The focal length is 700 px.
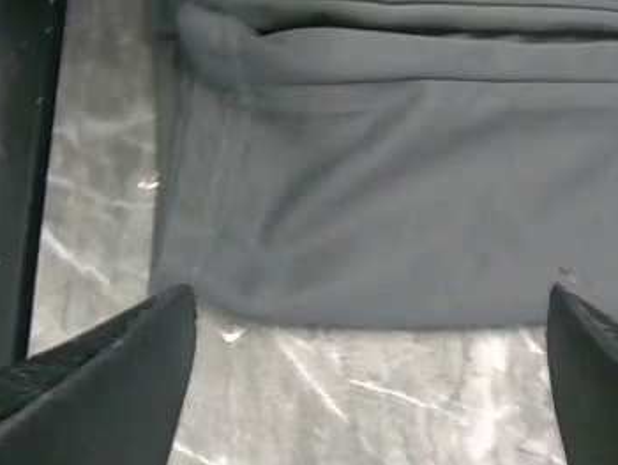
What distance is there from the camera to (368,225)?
0.893 ft

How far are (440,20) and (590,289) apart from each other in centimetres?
12.6

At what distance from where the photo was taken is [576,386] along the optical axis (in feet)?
0.390

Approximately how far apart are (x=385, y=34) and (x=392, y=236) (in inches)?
3.24

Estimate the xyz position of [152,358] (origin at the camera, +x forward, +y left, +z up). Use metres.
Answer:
(0.129, 0.028, -0.022)

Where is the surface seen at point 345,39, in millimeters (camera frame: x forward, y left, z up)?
(278, -15, 77)

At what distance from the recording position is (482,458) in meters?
0.263

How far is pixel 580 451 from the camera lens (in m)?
0.117

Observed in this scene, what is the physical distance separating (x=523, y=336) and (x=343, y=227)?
8.3 centimetres

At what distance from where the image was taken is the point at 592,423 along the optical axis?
10.9 cm

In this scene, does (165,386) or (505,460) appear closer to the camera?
(165,386)

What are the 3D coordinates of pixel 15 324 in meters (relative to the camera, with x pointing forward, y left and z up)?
(0.267, 0.106, -0.033)

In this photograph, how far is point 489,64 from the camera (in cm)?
27.9

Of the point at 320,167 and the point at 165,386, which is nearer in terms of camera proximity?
the point at 165,386

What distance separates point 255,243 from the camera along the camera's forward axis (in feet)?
0.890

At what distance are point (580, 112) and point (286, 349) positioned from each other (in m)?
0.153

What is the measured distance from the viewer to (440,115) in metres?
0.277

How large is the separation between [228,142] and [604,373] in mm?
198

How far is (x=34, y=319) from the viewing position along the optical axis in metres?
0.268
